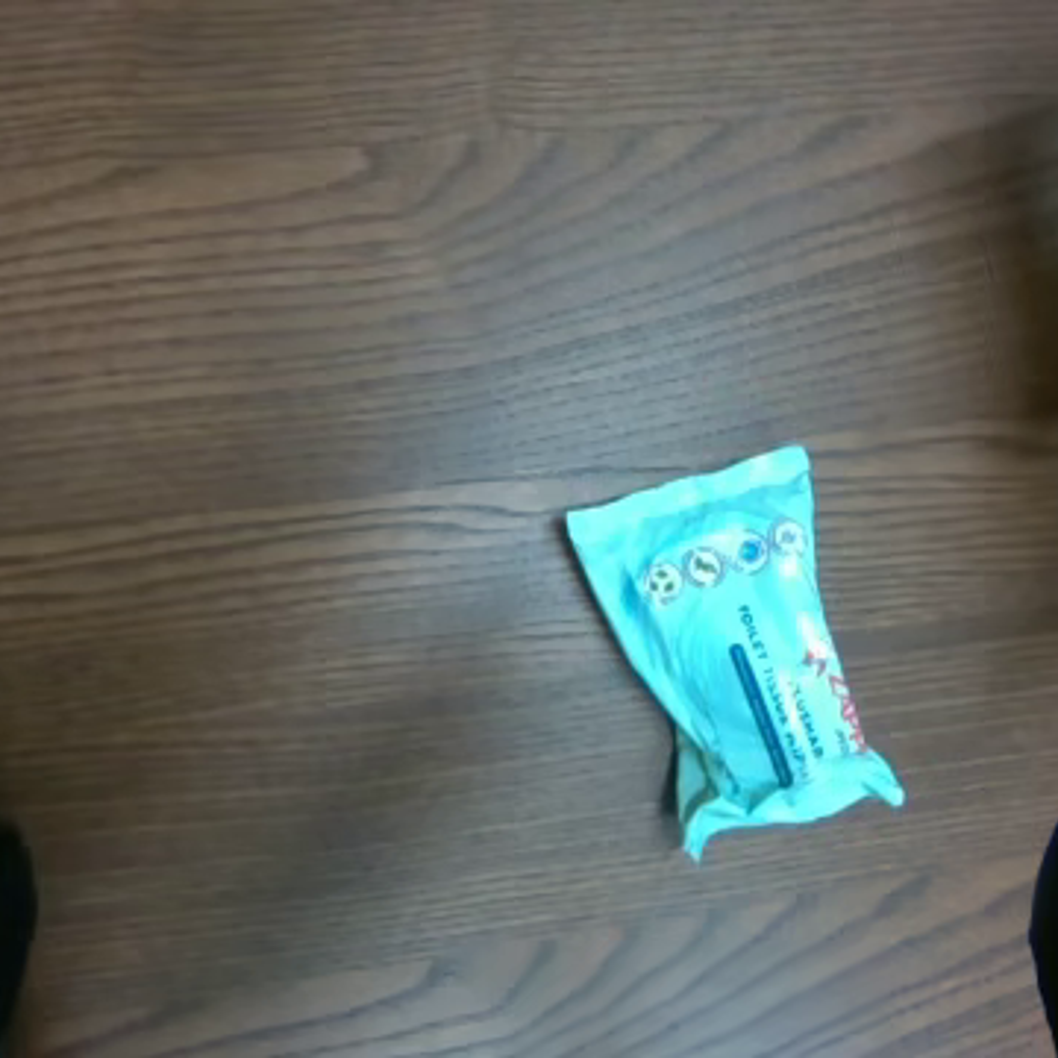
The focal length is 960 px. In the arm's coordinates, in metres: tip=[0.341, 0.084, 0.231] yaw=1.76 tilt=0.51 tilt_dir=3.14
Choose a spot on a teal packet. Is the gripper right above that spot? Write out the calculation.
Teal packet: at (695, 548)
Going straight down, the gripper lands at: (440, 659)
Gap right in the image ≈ 0.085 m
Gap up in the image ≈ 0.041 m
Image right, in the arm's axes = (cos(yaw), sin(yaw)) = (cos(1.76), sin(1.76)) = (-0.188, 0.982)
Image up, in the arm's axes = (-sin(yaw), cos(yaw)) = (-0.982, -0.188)
Move = gap right · image right + gap up · image up = 0.085 · (-0.188, 0.982) + 0.041 · (-0.982, -0.188) = (-0.056, 0.076) m
Goal = tip + move = (0.341, 0.084) + (-0.056, 0.076) = (0.285, 0.160) m
Distance to move = √((-0.056)² + 0.076²) = 0.094 m
Lined up (within 0.02 m)? 0.094 ≥ 0.02, so no
